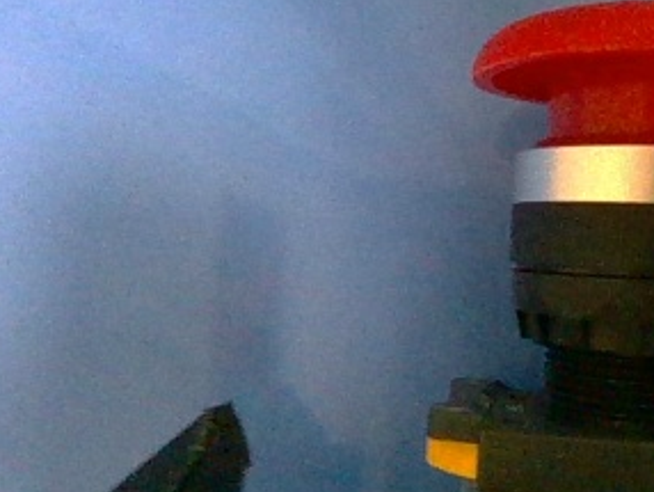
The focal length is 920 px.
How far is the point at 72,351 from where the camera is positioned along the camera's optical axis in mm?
123

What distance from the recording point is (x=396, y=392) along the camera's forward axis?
11.2 cm

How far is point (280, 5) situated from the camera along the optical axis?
0.121 m

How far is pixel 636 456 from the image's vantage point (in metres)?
0.074

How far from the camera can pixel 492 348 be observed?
0.359 feet

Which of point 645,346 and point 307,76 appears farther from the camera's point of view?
point 307,76

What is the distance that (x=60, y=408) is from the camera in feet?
0.401

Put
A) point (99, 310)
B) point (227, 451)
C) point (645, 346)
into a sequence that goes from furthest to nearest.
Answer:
1. point (99, 310)
2. point (227, 451)
3. point (645, 346)

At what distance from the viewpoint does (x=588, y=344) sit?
7.9 centimetres

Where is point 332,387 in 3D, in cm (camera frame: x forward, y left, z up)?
(11.4, -0.1, -1.7)

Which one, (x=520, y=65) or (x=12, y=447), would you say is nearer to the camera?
(x=520, y=65)

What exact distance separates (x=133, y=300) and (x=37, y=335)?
13 millimetres

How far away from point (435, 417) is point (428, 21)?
0.055 metres

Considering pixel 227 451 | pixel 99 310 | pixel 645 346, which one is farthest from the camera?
pixel 99 310

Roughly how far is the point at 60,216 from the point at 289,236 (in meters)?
0.031

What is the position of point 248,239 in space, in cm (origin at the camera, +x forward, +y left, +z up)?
(11.9, 1.0, 0.1)

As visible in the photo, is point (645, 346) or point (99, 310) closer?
point (645, 346)

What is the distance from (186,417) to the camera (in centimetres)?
11.8

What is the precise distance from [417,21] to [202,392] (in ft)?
0.178

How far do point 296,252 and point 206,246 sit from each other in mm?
12

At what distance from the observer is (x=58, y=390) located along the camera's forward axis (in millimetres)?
122

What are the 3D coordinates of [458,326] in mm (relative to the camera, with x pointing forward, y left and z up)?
(111, -16, -10)
